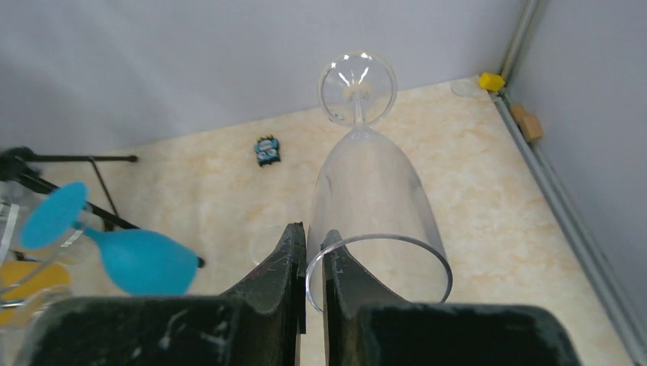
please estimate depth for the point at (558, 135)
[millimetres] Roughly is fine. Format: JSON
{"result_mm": 627}

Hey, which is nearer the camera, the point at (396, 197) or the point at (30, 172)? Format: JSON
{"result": "point at (396, 197)"}

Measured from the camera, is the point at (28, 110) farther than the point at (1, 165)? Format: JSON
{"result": true}

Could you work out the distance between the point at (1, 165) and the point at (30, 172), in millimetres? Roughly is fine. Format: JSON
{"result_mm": 30}

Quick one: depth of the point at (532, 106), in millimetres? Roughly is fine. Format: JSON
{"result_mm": 690}

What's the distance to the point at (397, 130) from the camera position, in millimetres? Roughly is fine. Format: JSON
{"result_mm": 715}

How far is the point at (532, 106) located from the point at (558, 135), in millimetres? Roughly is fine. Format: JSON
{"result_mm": 96}

